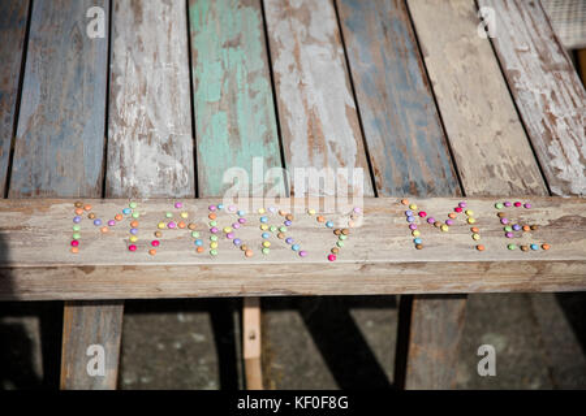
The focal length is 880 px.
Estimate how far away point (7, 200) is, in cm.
126.0
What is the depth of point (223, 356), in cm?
202.3
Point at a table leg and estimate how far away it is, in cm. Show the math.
Location: (429, 341)
Edge pixels: (419, 388), (438, 295)
Apparent span = √((438 − 419)² + (388 − 295)²) = 95 px
Physical span ≈ 17.0 cm
Depth = focal length × physical span / apparent span = 880 × 17.0 / 95 = 157.5 cm
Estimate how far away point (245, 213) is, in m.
1.284
